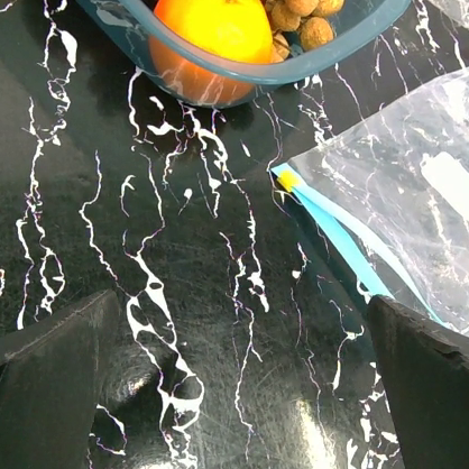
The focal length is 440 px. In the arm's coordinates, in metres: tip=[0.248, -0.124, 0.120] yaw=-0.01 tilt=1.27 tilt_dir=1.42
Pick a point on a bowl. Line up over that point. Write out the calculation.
Bowl: pixel (359, 46)
Spot straight below the gripper: (161, 352)
Offset right in the picture: about 0.093 m
Offset up in the picture: about 0.189 m
Picture right, in the arm's axes = (cos(yaw), sin(yaw)) = (cos(-0.01), sin(-0.01)) = (1.000, -0.010)
Picture up, in the arm's axes = (-sin(yaw), cos(yaw)) = (0.010, 1.000)
Move = offset right * picture right + offset up * picture up = 0.093 * (1.000, -0.010) + 0.189 * (0.010, 1.000) = (0.095, 0.188) m
New position = tip + move = (0.248, -0.124) + (0.095, 0.188) = (0.343, 0.064) m
Length of the move = sqrt(0.095^2 + 0.188^2) = 0.211 m
Lined up already (within 0.02 m)? 0.211 >= 0.02, so no
